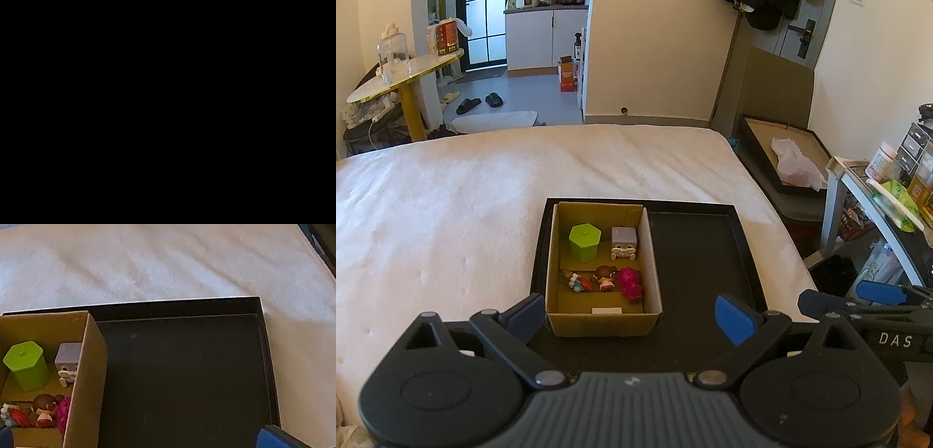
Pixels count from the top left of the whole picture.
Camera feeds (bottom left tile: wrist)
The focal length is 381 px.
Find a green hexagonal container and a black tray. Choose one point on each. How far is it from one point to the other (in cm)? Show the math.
Green hexagonal container: at (25, 365), depth ≈ 49.1 cm
Black tray: at (184, 387), depth ≈ 49.8 cm
Offset across the image ≈ 21.3 cm
Depth offset = 49.8 − 49.1 = 0.7 cm
Total distance = √(offset across the image² + depth offset²) = √(21.3² + 0.7²) = 21.3 cm
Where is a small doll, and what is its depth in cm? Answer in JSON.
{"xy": [44, 408], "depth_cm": 47.4}
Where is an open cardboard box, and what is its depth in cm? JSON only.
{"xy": [88, 391], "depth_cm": 43.5}
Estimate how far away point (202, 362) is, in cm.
52.2
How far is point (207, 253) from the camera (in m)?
0.708
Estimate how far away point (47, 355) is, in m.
0.539
